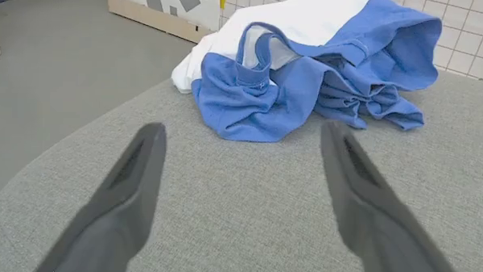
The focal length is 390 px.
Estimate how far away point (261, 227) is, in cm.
28.1
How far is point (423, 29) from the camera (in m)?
0.405
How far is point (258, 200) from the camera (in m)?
0.301
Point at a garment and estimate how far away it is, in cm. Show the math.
Pixel: (321, 53)
Endpoints: (172, 77), (433, 54)
Size in the image = sqrt((433 - 172)**2 + (77 - 54)**2) = 262 px
Real size ~ 28.1 cm
Distance = focal length * real size / size in the image = 390 * 28.1 / 262 = 41.8 cm
